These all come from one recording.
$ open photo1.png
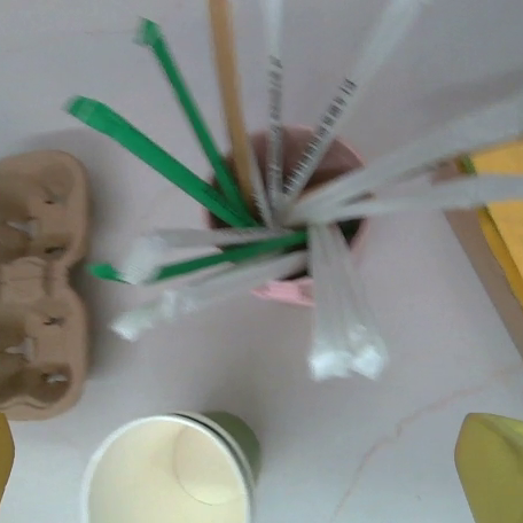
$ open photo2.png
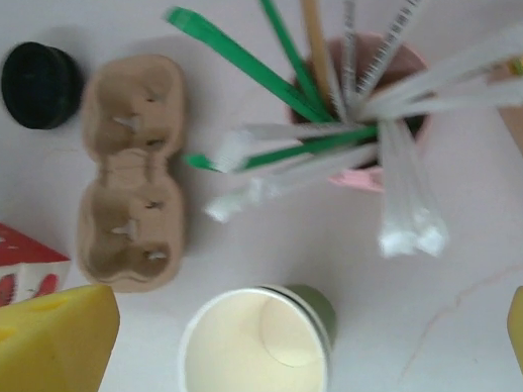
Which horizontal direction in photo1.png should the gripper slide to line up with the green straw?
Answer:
Left
